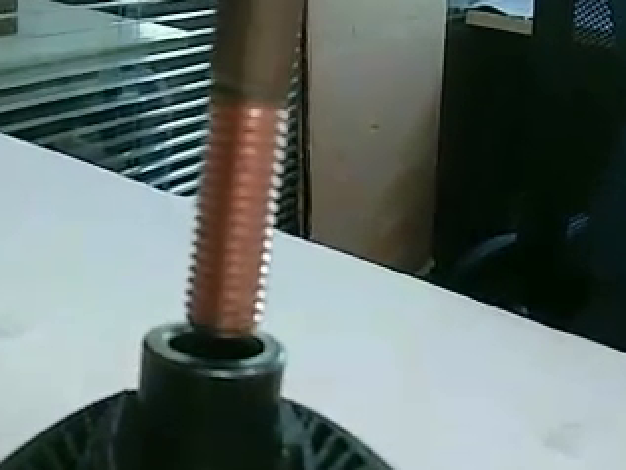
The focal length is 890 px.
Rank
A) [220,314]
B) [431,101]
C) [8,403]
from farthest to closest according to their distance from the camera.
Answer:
[431,101] > [8,403] > [220,314]

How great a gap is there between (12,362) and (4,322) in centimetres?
4.1

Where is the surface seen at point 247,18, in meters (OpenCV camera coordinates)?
(-0.008, -0.027, 0.113)

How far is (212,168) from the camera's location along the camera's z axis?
11.9 cm

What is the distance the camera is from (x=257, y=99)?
114 mm

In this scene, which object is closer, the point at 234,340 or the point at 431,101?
the point at 234,340

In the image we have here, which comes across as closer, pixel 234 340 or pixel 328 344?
pixel 234 340

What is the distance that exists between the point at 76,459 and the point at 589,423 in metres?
0.322

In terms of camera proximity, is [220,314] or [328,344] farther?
[328,344]

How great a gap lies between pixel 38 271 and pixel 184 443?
403 millimetres

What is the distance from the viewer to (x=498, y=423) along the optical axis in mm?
385

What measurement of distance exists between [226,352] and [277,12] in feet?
0.152

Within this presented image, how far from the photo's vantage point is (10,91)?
111.7 centimetres

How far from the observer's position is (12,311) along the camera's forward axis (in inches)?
17.66

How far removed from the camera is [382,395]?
40.0 centimetres

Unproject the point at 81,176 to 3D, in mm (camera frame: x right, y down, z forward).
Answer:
(-171, -44, 651)

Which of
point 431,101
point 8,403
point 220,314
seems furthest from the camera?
point 431,101

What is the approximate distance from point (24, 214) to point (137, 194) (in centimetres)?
8.4

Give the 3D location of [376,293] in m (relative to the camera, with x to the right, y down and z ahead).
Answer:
(0.035, 0.033, 0.501)

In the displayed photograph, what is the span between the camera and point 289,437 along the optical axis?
12.1cm

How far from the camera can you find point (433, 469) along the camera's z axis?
35.2 cm

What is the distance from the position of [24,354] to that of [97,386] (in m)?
0.047

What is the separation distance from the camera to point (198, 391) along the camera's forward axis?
115 mm
